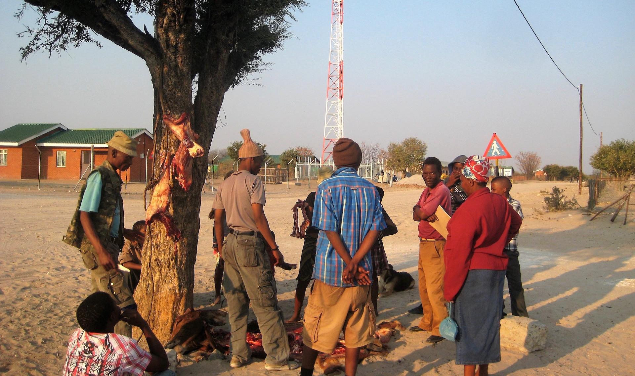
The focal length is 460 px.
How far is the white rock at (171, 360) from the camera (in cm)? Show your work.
Opposite edges: (170, 348), (174, 372)
Physical size ≈ 21.3 cm
Apparent size = sqrt((174 - 170)^2 + (372 - 348)^2) = 24 px
Depth = focal length * physical size / apparent size = 460 * 21.3 / 24 = 408.2 cm
